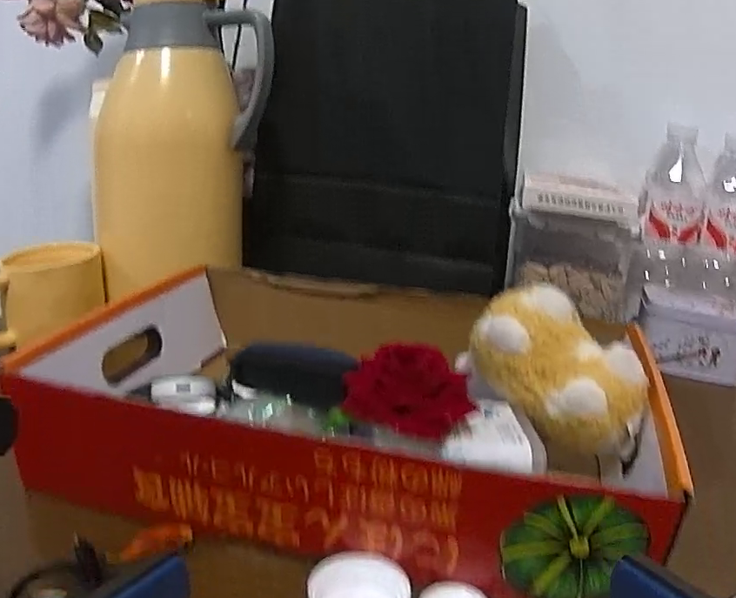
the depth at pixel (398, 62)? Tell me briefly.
Measured from the camera, pixel (398, 62) is 58.7 cm away.
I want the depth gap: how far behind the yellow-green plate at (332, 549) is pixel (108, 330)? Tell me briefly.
No yellow-green plate in view, so I can't say.
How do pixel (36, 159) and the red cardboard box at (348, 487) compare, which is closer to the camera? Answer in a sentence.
Looking at pixel (36, 159) and the red cardboard box at (348, 487), the camera sits closer to the red cardboard box at (348, 487).
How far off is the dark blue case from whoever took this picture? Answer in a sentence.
The camera sees the dark blue case at a depth of 31.1 cm.
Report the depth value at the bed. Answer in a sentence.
I can't answer that: there isn't a bed in the photo.
